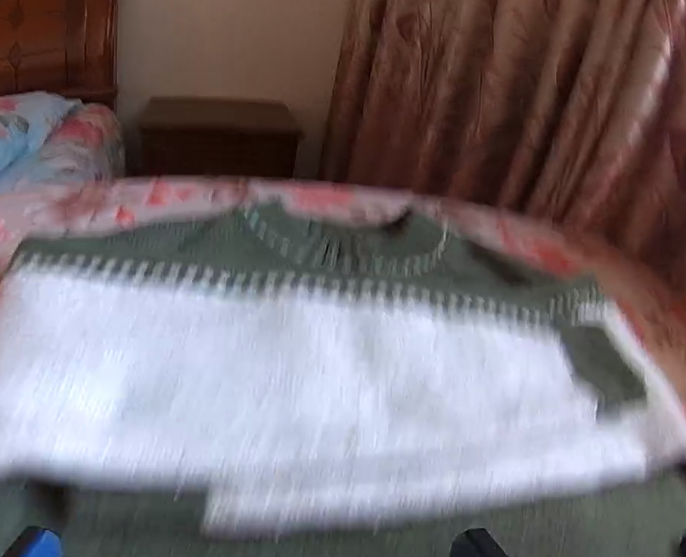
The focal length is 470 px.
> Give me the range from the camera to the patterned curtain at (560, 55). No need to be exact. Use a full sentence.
The distance between the lens and the patterned curtain at (560, 55) is 23 inches.
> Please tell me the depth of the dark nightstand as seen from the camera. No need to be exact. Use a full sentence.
The depth at the dark nightstand is 51 inches.
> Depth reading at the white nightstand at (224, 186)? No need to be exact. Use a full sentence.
The camera can't see the white nightstand from here.
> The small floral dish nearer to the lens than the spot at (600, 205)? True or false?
I'd need a view that shows the small floral dish, and this one doesn't.
